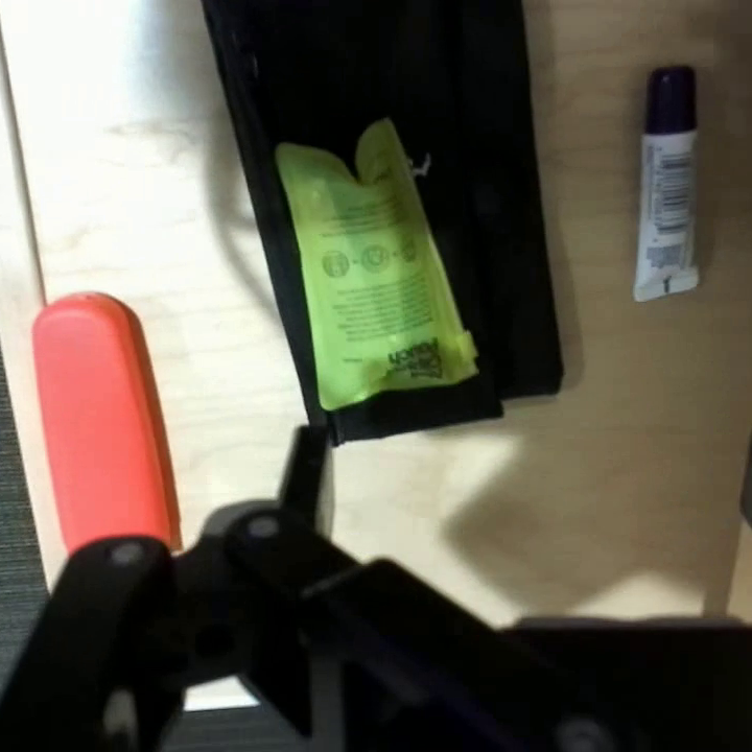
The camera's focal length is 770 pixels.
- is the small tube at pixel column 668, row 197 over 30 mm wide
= no
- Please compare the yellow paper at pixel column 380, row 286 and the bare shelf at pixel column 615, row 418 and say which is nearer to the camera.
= yellow paper
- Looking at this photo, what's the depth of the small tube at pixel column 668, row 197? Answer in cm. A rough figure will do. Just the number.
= 28
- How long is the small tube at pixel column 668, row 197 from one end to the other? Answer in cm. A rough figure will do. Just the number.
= 8
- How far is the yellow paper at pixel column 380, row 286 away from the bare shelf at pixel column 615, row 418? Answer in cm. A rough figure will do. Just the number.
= 12
